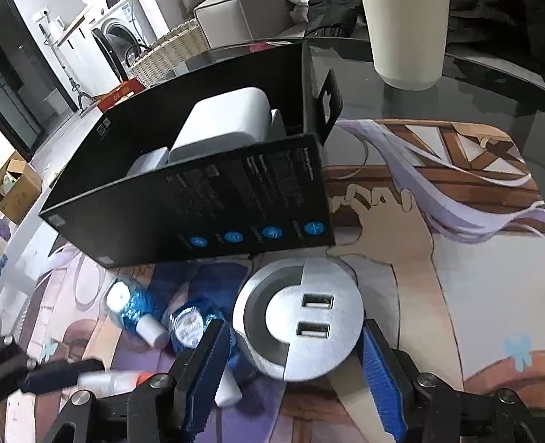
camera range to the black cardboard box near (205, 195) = 5.0 inches
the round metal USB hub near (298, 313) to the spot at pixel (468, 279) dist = 3.5 inches
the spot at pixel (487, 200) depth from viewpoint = 5.5 inches
